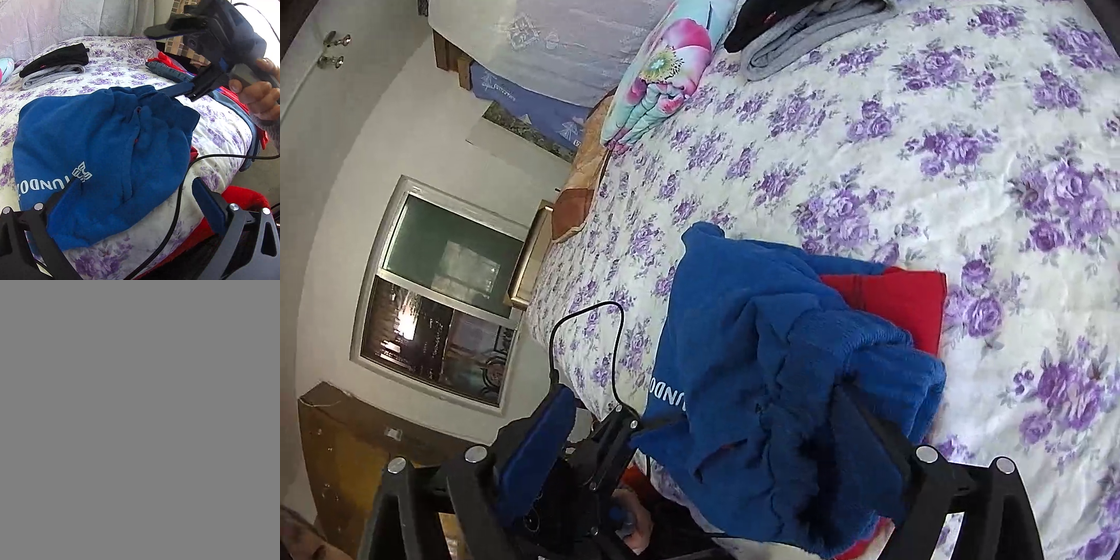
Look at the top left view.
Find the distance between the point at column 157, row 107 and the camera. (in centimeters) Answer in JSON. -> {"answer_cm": 15.7}
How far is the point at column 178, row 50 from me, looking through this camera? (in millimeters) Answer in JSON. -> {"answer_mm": 618}
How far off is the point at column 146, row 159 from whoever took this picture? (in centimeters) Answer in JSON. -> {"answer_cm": 12.1}
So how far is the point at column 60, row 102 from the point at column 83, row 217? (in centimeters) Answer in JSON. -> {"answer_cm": 14.5}
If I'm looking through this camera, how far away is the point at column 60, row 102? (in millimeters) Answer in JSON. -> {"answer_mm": 152}
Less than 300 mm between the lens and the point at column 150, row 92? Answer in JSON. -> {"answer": true}
